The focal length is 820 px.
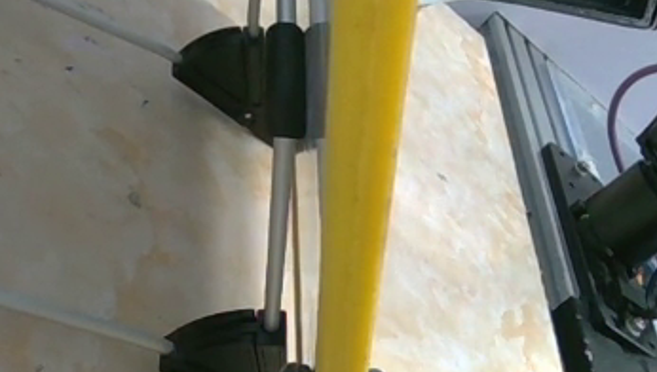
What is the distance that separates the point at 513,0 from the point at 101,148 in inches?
6.96

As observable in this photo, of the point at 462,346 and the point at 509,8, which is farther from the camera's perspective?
the point at 509,8

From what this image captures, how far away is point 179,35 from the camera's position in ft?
1.325

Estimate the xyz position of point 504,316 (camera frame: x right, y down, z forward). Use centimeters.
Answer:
(9.7, 7.3, 45.0)

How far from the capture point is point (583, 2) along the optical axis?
1.132 feet

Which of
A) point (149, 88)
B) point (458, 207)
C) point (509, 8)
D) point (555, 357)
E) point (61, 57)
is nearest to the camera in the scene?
point (61, 57)

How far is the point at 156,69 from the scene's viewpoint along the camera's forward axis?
1.226ft

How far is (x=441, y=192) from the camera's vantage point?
0.494m

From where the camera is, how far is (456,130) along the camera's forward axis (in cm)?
57.8

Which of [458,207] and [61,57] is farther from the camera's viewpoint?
[458,207]

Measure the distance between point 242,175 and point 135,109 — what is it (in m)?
0.053

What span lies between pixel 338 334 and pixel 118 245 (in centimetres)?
20.3

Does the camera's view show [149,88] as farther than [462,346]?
No

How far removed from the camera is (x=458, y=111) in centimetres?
60.0

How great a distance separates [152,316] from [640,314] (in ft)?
1.275

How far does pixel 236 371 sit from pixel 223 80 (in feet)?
0.532

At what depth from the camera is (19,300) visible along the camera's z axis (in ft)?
0.792

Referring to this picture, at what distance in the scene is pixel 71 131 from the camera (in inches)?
12.11

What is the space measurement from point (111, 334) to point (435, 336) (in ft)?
0.586

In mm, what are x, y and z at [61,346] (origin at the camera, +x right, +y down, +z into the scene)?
(-80, 49, 243)

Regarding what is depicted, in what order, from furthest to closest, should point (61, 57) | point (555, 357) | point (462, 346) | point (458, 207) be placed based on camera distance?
point (458, 207)
point (555, 357)
point (462, 346)
point (61, 57)

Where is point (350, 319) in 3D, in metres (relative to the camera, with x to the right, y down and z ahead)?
(0.003, 0.016, 0.095)

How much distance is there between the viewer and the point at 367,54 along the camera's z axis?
7.4 centimetres
